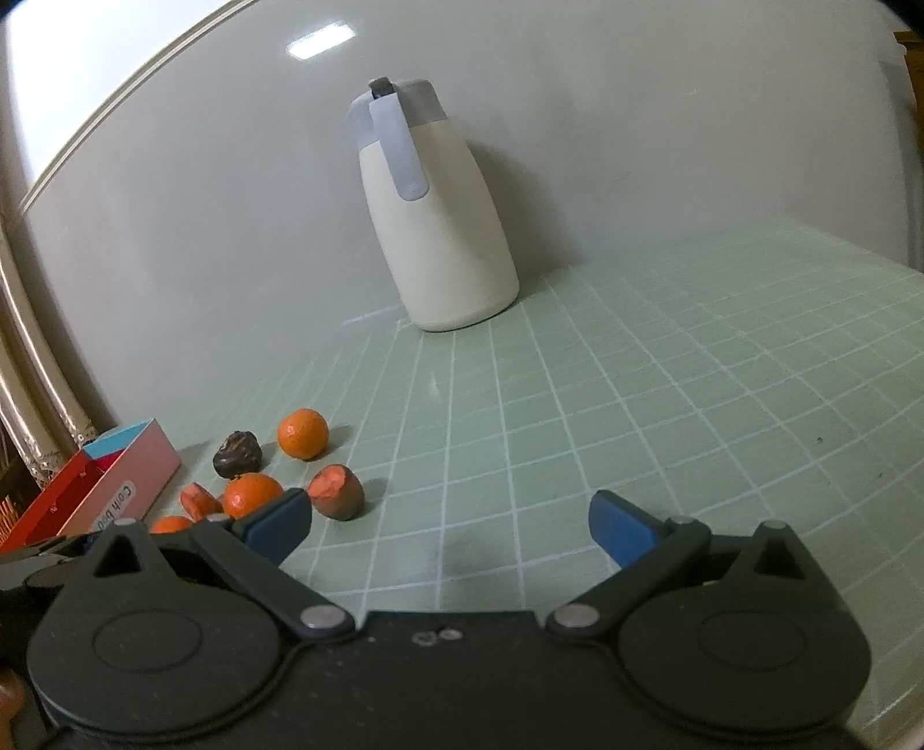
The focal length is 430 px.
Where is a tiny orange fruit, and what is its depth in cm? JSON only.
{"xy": [303, 433], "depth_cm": 29.1}
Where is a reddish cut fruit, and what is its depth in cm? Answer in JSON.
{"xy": [335, 490], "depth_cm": 22.1}
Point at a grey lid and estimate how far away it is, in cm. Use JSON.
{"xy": [418, 100], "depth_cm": 33.9}
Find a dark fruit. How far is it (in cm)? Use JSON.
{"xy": [238, 457], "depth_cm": 30.9}
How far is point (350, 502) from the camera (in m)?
0.225
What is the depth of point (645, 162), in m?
0.444
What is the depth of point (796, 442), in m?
0.157
